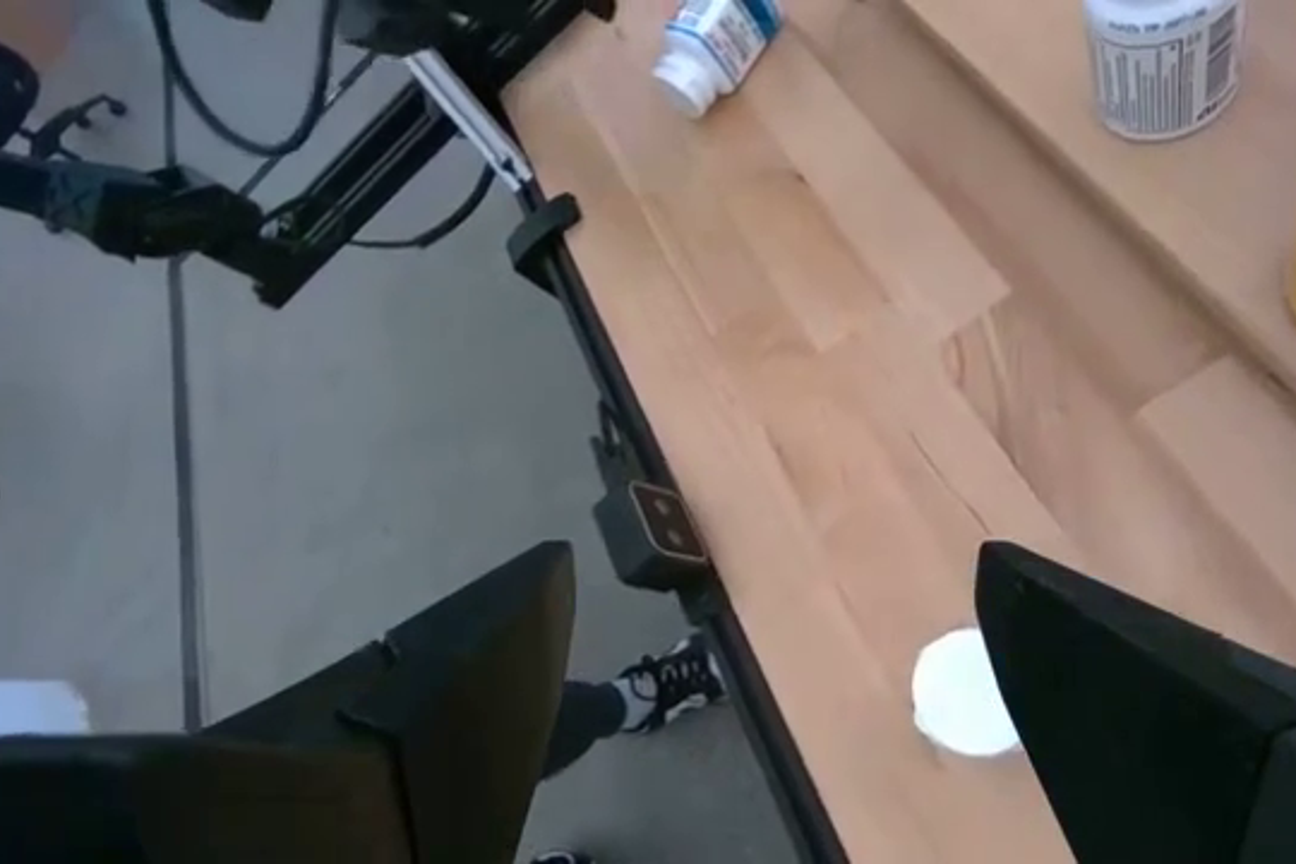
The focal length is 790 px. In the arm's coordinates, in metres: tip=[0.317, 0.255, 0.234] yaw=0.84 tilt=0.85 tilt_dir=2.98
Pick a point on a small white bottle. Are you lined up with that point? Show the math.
Small white bottle: pixel (966, 692)
Going straight down, the gripper lands at: (1069, 660)
Offset right in the picture ~ -0.019 m
Offset up in the picture ~ -0.013 m
Picture right, in the arm's axes = (cos(yaw), sin(yaw)) = (cos(0.84), sin(0.84)) = (0.667, 0.745)
Picture up, in the arm's axes = (-sin(yaw), cos(yaw)) = (-0.745, 0.667)
Move = offset right * picture right + offset up * picture up = -0.019 * (0.667, 0.745) + (-0.013) * (-0.745, 0.667) = (-0.003, -0.023) m
New position = tip + move = (0.317, 0.255) + (-0.003, -0.023) = (0.314, 0.232) m
Distance to move = sqrt((-0.003)**2 + (-0.023)**2) = 0.023 m
Lined up (within 0.02 m)? 0.023 >= 0.02, so no
